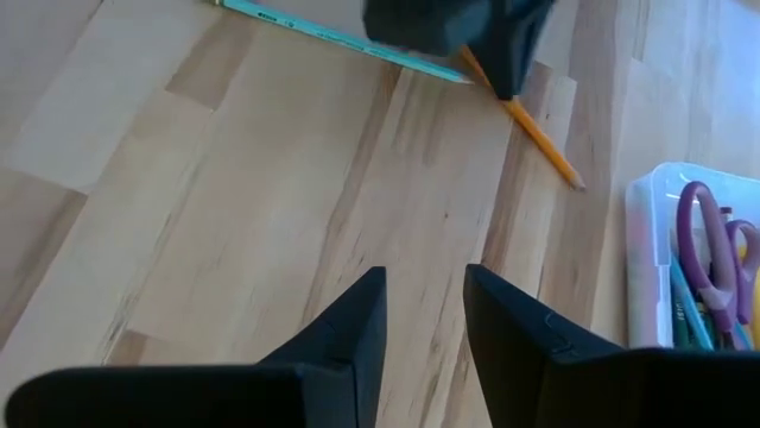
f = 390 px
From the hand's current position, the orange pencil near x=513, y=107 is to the right.
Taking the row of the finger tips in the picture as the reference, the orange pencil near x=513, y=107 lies above it.
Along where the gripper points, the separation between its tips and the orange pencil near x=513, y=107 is 18.7 centimetres.
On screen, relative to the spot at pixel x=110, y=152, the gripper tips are lower.
